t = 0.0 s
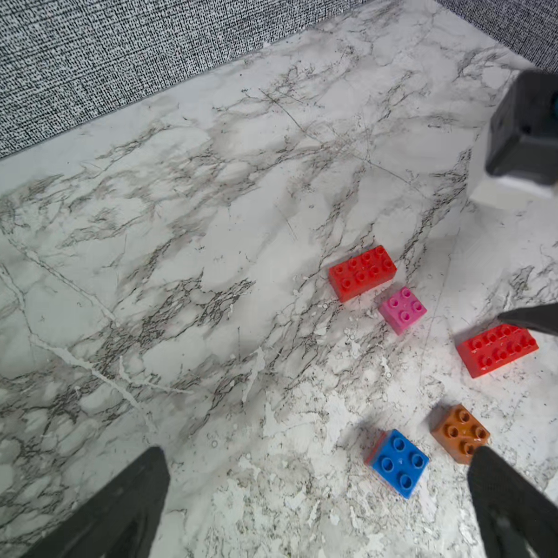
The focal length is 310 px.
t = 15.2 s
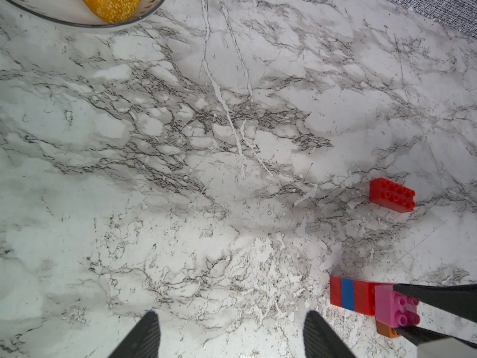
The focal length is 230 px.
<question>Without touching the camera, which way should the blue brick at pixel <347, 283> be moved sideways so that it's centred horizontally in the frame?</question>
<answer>left</answer>
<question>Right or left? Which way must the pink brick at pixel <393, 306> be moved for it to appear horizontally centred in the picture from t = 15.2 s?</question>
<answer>left</answer>
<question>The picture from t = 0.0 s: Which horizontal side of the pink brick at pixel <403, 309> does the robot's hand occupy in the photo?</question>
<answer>left</answer>
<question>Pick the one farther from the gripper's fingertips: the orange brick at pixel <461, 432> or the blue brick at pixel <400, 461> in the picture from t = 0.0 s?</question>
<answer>orange brick</answer>
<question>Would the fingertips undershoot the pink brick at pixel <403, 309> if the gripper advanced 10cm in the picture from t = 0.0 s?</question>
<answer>yes</answer>
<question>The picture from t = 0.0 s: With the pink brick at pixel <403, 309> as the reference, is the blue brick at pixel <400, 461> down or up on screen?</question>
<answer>down</answer>
